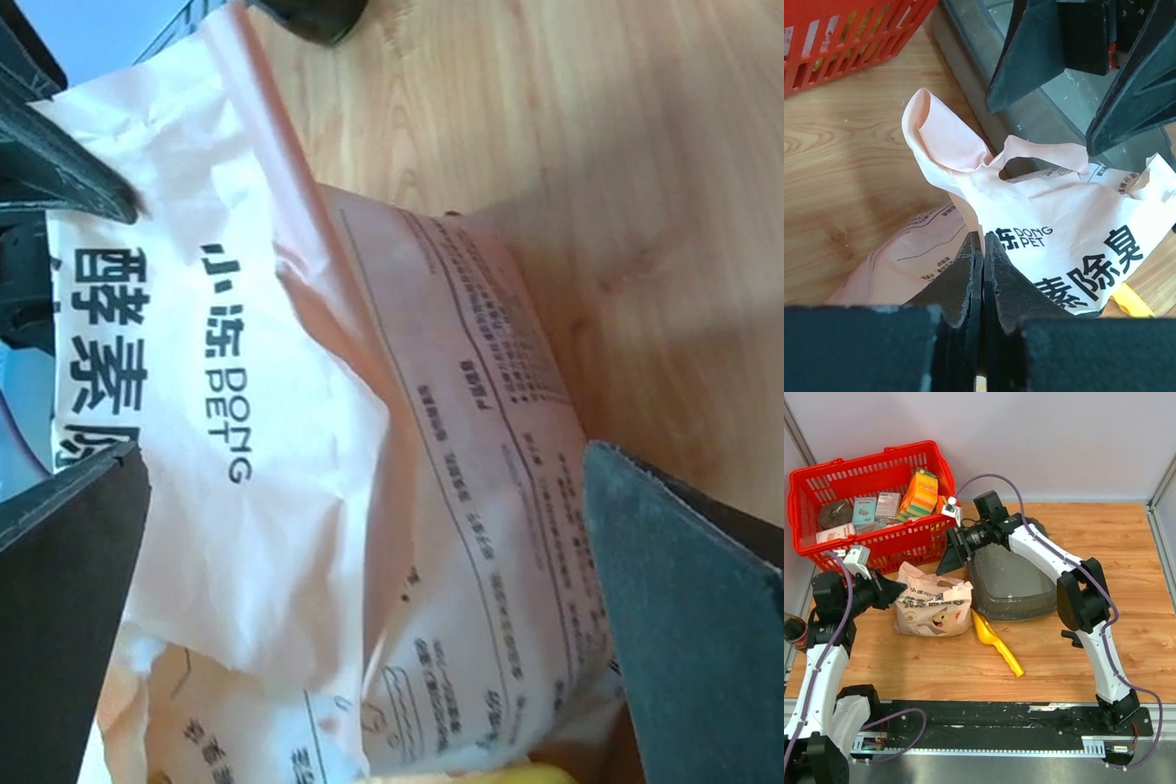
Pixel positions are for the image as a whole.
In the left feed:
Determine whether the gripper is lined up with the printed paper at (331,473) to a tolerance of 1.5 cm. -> nope
